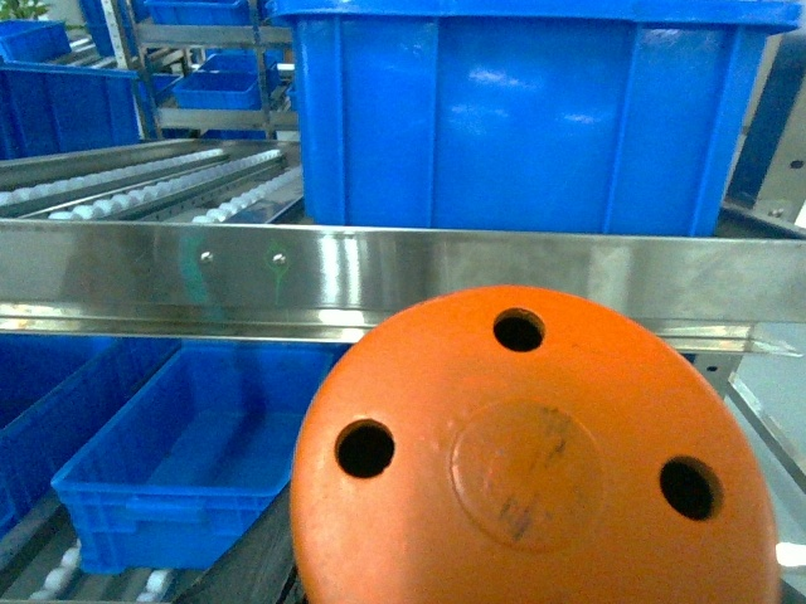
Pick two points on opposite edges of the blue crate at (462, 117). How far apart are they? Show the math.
Physical size: about 31.3 cm
Edges: (300, 117), (742, 117)
Size in pixels = 742 - 300 = 442 px
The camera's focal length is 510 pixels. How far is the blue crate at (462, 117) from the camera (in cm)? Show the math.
Distance = focal length * physical size / size in pixels = 510 * 31.3 / 442 = 36.1 cm
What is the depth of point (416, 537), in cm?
6.5
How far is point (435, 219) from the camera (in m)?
0.39
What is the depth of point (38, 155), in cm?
89.3
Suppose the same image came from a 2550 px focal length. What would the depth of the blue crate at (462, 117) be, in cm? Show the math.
Distance = focal length * physical size / size in pixels = 2550 * 31.3 / 442 = 180.6 cm
